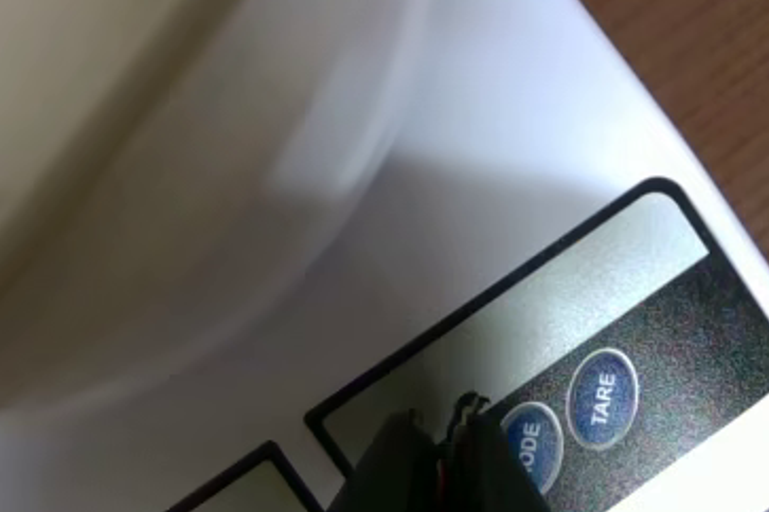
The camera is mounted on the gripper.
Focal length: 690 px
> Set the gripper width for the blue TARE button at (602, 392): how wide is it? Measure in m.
0.011
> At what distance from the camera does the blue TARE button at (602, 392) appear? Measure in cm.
10.6
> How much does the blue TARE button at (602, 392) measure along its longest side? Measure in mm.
15
